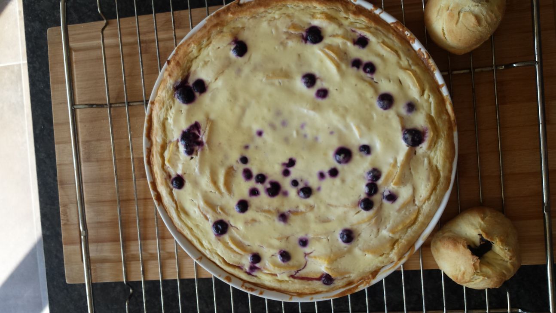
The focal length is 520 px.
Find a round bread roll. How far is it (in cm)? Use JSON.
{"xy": [478, 249], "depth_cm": 48.6}
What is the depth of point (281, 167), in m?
0.489
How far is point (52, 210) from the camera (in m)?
0.614
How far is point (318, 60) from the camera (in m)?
0.475
